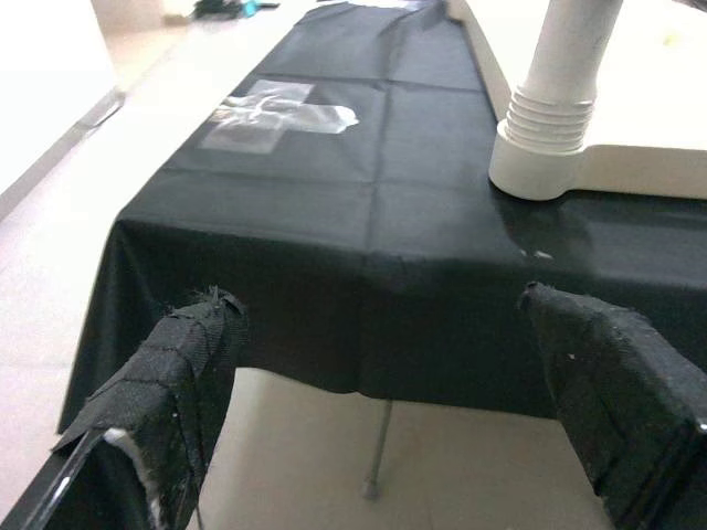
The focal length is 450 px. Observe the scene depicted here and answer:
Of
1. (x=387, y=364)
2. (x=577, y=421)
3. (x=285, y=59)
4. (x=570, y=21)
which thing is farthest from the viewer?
(x=285, y=59)

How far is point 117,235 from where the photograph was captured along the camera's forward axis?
0.870 ft

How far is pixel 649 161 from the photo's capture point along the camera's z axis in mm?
274

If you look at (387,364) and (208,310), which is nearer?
(208,310)

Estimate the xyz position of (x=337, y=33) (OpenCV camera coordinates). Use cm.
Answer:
(-2.3, -30.5, 58.4)

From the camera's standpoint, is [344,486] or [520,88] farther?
[344,486]

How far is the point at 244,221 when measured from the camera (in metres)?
0.268

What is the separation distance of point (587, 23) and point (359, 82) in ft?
0.846

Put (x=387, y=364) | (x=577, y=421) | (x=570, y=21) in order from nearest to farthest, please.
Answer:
(x=577, y=421)
(x=570, y=21)
(x=387, y=364)

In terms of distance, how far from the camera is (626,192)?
287 mm

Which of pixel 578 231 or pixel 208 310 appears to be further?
pixel 578 231

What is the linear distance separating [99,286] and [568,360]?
10.51 inches

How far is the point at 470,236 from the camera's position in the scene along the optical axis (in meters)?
0.258

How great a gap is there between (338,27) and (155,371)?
0.645m

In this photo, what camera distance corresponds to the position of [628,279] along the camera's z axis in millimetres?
235

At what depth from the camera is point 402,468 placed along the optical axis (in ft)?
2.785

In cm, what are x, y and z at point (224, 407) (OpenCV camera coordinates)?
(-2.6, 2.8, 8.8)

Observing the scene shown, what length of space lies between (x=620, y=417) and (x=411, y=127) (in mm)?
331

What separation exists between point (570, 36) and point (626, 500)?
0.757 ft

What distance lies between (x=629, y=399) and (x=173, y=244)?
0.245 metres

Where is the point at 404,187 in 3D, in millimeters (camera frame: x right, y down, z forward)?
(33, -53, 298)

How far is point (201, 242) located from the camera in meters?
0.259

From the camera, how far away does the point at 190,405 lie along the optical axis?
0.071 meters
